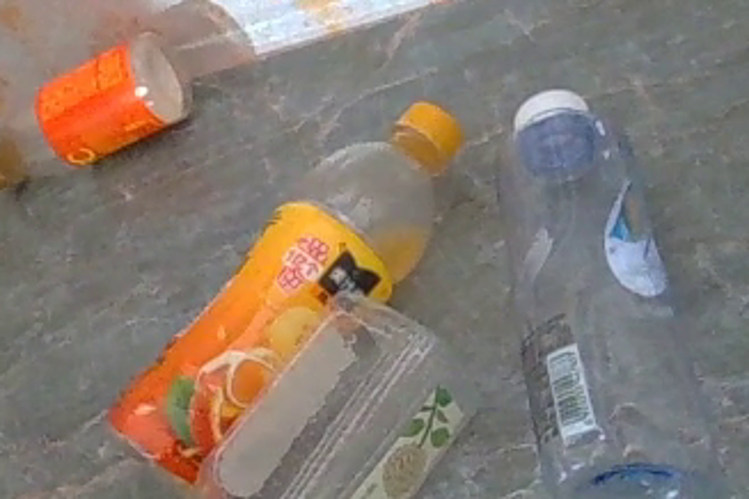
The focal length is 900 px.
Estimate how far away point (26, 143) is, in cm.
62.8
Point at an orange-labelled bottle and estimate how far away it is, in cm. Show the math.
Position in the image: (97, 97)
Opposite edges: (84, 64), (135, 144)
Size in pixels = sqrt((135 - 84)^2 + (144 - 64)^2) = 95 px
True size ≈ 5.7 cm
Distance from the camera = focal length * true size / size in pixels = 900 * 5.7 / 95 = 54.0 cm
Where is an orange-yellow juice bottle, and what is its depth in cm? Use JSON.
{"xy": [269, 321], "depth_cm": 36.3}
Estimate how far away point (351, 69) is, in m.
0.532
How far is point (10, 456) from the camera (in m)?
0.471
